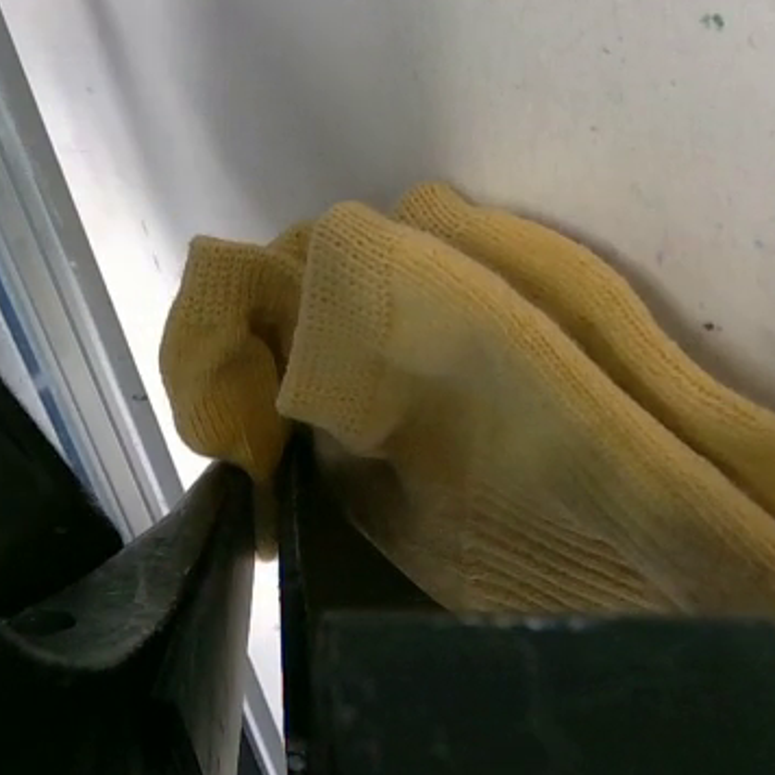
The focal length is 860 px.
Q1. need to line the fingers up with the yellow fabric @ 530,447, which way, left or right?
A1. right

